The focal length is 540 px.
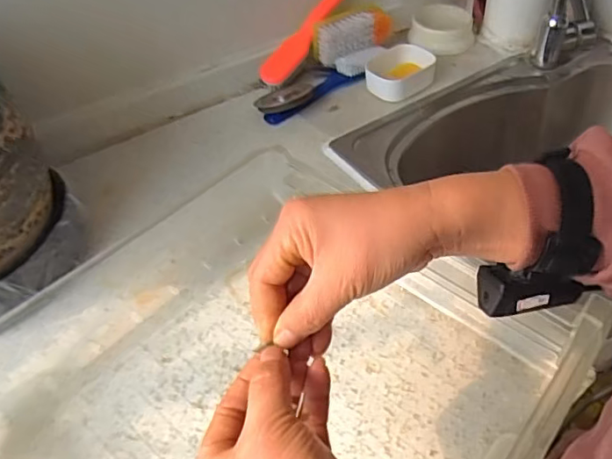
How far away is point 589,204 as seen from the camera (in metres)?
0.300

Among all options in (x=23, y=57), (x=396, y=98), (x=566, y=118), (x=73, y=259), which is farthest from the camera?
(x=566, y=118)

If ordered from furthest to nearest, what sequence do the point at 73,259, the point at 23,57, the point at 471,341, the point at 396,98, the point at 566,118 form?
1. the point at 566,118
2. the point at 396,98
3. the point at 23,57
4. the point at 73,259
5. the point at 471,341

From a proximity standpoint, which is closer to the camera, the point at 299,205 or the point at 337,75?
the point at 299,205

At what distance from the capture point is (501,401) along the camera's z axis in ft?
1.480

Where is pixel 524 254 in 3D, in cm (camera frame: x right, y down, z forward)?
(13.3, 1.5, 31.0)

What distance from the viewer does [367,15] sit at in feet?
2.523

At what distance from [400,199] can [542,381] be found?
0.861 feet

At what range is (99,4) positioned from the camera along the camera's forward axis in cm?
64.2

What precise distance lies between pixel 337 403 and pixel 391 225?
22.8cm

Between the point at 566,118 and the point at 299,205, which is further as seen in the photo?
the point at 566,118

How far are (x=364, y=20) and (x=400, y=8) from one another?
0.126 meters

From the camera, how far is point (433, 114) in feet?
2.403

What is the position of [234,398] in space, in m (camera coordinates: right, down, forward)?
(-0.035, 0.092, 0.316)

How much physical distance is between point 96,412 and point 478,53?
70.0cm

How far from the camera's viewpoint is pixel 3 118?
19.87 inches

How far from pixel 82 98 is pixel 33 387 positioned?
348 mm

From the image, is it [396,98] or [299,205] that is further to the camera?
[396,98]

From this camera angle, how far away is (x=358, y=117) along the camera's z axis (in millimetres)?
740

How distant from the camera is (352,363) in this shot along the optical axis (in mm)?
493

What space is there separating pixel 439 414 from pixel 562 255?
203 millimetres

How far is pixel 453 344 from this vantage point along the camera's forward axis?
1.613ft

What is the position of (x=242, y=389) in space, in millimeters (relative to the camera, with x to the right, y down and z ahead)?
(-31, 87, 319)
